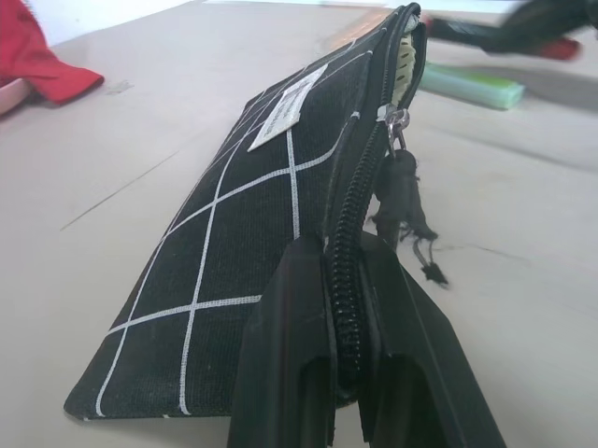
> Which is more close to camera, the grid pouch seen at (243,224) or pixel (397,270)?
pixel (397,270)
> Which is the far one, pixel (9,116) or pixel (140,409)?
pixel (9,116)
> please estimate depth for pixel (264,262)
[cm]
11.5 cm
